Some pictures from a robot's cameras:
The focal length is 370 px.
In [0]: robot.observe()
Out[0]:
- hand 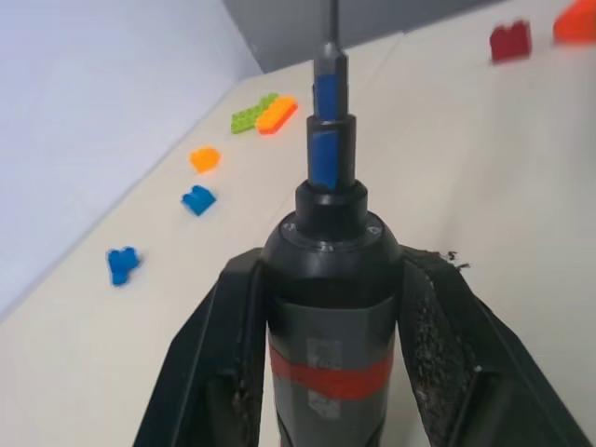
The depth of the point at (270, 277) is 3.2 inches.
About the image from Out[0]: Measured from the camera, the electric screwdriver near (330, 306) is 3.0 inches away.
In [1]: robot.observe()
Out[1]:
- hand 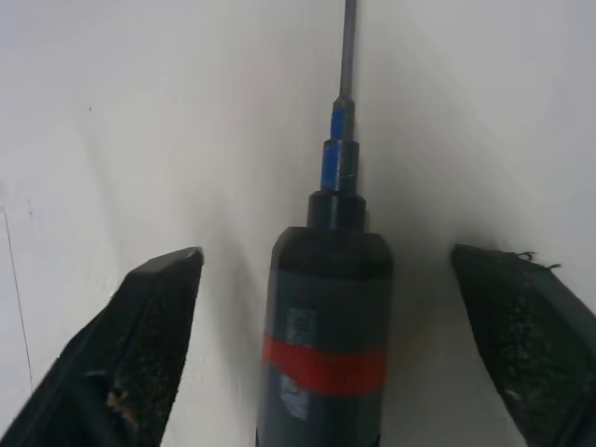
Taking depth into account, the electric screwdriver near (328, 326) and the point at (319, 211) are 1.0 inches apart.
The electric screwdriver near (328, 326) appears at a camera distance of 3.0 inches.
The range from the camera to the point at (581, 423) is 2.4 inches.
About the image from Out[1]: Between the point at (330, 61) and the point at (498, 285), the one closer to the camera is the point at (498, 285).
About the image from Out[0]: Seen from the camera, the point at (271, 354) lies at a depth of 3.7 inches.
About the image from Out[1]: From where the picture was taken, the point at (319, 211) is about 3.4 inches away.
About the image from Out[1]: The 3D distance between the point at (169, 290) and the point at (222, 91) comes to 3.1 inches.
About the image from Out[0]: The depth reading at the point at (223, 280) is 3.0 inches.
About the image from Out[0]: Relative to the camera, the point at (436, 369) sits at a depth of 2.6 inches.
